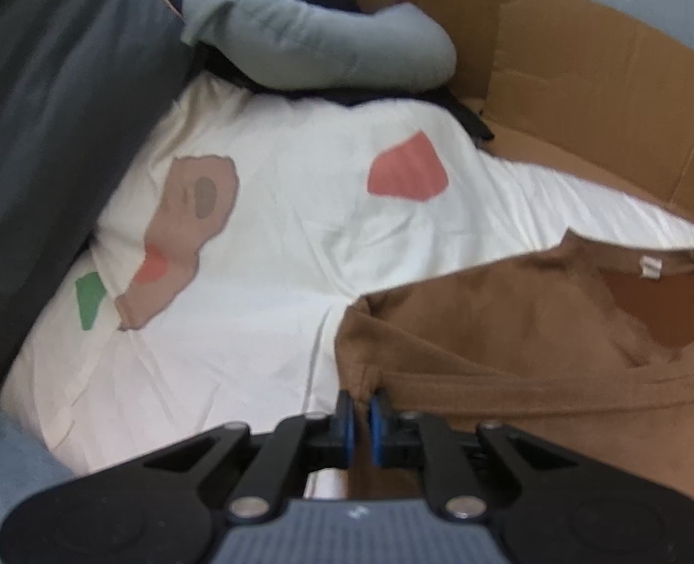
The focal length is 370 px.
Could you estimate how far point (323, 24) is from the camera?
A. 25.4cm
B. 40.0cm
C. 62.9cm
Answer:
A
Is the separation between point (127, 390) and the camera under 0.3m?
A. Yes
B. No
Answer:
A
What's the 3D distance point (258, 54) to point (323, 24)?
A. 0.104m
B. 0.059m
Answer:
B
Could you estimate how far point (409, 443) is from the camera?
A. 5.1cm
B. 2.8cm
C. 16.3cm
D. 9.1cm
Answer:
D
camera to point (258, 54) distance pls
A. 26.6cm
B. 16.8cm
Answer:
A
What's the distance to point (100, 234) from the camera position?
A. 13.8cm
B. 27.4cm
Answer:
B
